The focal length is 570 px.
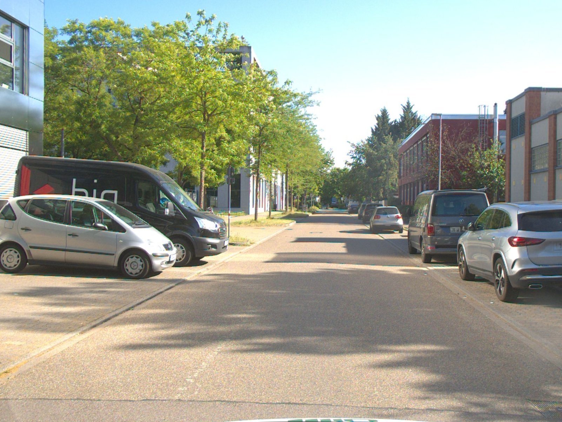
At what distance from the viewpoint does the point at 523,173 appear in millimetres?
24974

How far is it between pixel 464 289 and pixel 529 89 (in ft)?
53.7

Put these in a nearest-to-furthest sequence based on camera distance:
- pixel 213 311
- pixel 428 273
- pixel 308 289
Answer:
pixel 213 311 < pixel 308 289 < pixel 428 273

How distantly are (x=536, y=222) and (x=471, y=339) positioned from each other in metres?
3.31

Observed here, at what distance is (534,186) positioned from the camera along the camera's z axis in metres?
23.7

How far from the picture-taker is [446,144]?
4792 centimetres

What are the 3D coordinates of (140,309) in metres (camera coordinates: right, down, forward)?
(-2.10, 1.40, 8.57)

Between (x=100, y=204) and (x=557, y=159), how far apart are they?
1709 cm

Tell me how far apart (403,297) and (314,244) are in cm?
1139

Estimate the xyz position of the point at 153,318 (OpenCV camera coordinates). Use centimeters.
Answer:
(-173, 138, 779)

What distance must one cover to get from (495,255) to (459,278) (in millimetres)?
2130

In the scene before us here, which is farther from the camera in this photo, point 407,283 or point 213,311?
point 407,283

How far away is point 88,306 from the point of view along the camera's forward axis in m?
8.58

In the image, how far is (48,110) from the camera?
3054cm

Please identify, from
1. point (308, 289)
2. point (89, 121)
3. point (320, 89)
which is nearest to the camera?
point (308, 289)

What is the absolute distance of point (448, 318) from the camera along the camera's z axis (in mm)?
7889

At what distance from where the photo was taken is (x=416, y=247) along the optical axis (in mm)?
18731

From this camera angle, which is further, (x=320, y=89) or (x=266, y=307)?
(x=320, y=89)

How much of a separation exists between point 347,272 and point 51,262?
6344 mm

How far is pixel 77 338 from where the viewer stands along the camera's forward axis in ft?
22.3

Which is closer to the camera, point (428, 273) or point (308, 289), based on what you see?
point (308, 289)

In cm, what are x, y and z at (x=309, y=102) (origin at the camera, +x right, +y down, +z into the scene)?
(320, -1137, 6232)

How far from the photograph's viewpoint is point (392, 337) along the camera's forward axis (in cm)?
662
